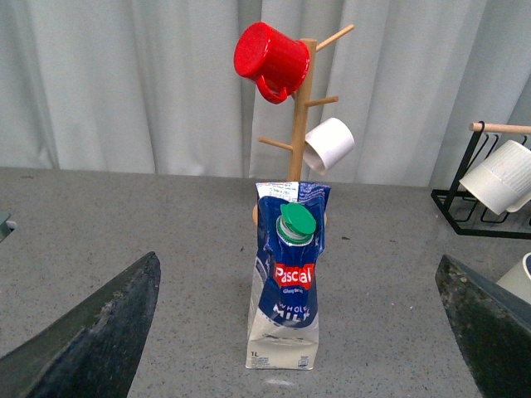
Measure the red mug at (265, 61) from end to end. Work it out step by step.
Real size ≈ 9.3 cm
Edge pixels: (235, 46), (303, 80)
Size in pixels = sqrt((303 - 235)^2 + (80 - 46)^2) = 76 px
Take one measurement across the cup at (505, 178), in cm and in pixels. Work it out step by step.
Real size ≈ 9.5 cm
Edge pixels: (487, 157), (525, 202)
Size in pixels = sqrt((525 - 487)^2 + (202 - 157)^2) = 59 px
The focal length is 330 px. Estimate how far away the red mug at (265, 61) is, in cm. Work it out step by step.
Depth = focal length * real size / size in pixels = 330 * 9.3 / 76 = 40.4 cm
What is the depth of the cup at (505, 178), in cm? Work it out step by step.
Depth = focal length * real size / size in pixels = 330 * 9.5 / 59 = 53.1 cm
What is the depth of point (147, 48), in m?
0.580
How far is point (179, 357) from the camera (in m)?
0.364
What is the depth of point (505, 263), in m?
0.526
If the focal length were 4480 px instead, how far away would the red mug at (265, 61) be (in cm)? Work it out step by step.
Depth = focal length * real size / size in pixels = 4480 * 9.3 / 76 = 548.2 cm
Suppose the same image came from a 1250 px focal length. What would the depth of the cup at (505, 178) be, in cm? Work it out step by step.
Depth = focal length * real size / size in pixels = 1250 * 9.5 / 59 = 201.3 cm
